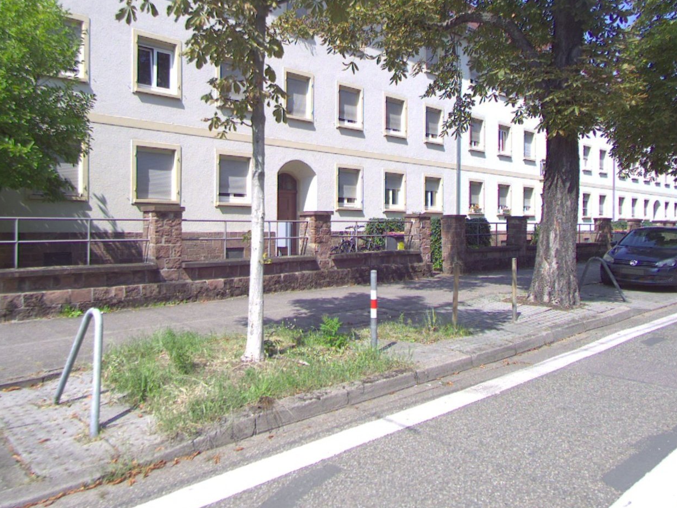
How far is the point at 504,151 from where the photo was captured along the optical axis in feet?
94.6

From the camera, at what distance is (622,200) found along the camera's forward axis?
4112 centimetres

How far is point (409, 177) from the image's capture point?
76.5ft

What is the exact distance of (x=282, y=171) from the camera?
63.2 feet

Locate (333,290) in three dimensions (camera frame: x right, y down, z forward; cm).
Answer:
(-11, 70, 1080)

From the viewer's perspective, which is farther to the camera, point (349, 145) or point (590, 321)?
point (349, 145)

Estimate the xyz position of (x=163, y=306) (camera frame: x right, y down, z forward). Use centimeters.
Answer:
(-283, 82, 864)

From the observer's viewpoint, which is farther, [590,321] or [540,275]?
[540,275]

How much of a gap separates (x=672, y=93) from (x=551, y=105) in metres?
12.3

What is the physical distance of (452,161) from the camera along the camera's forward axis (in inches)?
1005

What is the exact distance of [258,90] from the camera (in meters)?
4.84

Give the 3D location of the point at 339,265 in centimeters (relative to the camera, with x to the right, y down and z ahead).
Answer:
(0, 22, 1192)

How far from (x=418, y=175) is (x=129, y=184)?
1321 centimetres

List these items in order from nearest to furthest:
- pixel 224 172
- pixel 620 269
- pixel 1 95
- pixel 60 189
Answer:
pixel 1 95 < pixel 60 189 < pixel 620 269 < pixel 224 172

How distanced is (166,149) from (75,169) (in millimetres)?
2708

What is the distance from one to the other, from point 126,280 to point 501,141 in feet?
80.2

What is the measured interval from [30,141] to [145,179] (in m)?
4.75

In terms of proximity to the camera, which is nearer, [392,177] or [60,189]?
[60,189]

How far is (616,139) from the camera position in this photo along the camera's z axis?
1786 centimetres

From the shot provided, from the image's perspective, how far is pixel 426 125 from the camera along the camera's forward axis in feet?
78.5

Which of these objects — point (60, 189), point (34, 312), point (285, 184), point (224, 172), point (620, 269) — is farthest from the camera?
point (285, 184)

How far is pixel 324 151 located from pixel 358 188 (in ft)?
7.55

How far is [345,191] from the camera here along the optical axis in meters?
20.8
